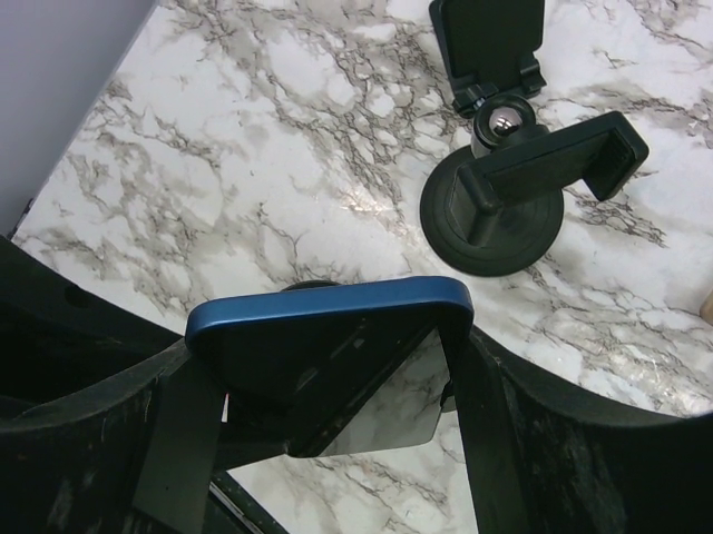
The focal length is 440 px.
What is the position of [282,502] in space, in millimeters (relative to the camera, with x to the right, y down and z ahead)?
(-69, 208, 387)

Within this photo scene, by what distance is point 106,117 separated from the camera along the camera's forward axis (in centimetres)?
48.3

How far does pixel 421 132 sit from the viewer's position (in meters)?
0.386

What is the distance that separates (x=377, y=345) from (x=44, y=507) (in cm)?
7.4

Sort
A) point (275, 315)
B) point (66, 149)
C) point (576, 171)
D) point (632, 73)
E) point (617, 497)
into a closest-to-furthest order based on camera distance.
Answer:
point (617, 497), point (275, 315), point (576, 171), point (632, 73), point (66, 149)

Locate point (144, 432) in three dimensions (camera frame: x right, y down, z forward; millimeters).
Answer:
(-43, 32, 86)

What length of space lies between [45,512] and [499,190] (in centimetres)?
16.5

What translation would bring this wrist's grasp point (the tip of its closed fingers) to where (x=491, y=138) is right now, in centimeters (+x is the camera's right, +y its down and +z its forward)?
(6.5, -7.8, 4.4)

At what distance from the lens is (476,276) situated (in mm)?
362

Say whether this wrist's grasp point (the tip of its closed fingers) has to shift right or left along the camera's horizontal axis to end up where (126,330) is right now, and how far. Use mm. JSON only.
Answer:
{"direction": "left", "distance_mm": 70}

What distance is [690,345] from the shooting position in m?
0.317

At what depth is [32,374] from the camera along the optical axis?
0.141 meters

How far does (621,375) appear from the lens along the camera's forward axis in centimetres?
32.7

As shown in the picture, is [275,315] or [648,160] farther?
[648,160]

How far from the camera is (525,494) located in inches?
3.10

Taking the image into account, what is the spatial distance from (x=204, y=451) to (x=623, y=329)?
32.2 cm

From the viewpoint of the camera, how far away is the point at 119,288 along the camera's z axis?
0.455 m

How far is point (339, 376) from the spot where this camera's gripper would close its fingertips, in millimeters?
25

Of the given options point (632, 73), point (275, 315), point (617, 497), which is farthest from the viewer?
point (632, 73)

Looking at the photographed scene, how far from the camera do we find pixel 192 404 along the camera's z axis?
0.109m

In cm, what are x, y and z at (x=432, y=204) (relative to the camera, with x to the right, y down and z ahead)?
(6.1, -5.4, 36.3)

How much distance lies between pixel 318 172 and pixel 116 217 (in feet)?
0.761

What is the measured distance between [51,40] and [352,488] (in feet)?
1.788

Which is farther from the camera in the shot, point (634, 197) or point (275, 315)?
point (634, 197)

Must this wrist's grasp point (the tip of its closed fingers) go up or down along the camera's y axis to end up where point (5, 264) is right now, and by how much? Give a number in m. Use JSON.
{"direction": "up", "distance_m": 0.021}

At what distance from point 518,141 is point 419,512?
0.308 metres
